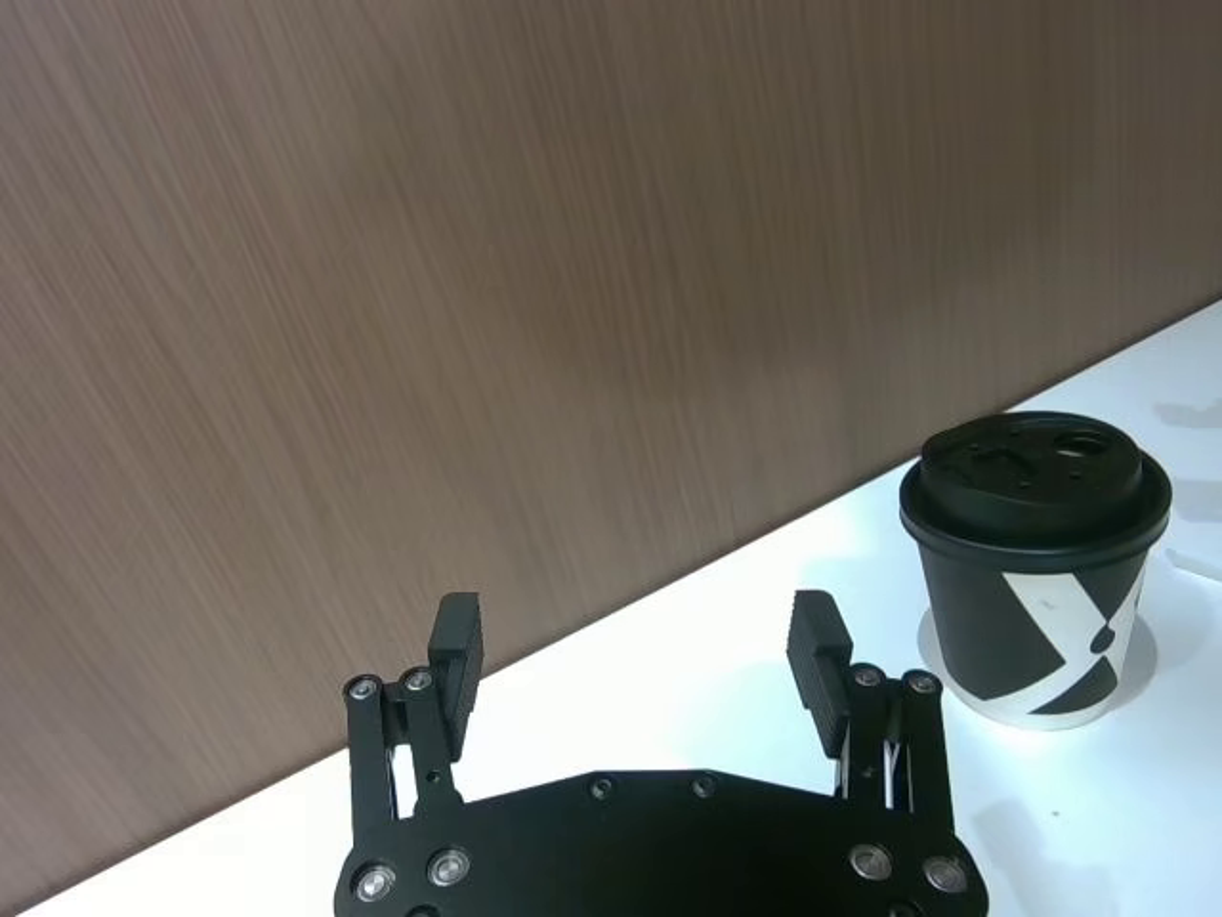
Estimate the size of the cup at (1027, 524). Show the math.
Actual span ≈ 12.2 cm
Edges: (973, 706), (1061, 414)
Span in the image = sqrt((1061 - 973)^2 + (706 - 414)^2) = 305 px
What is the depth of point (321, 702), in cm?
38.8
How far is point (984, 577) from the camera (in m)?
0.26
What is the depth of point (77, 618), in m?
0.33
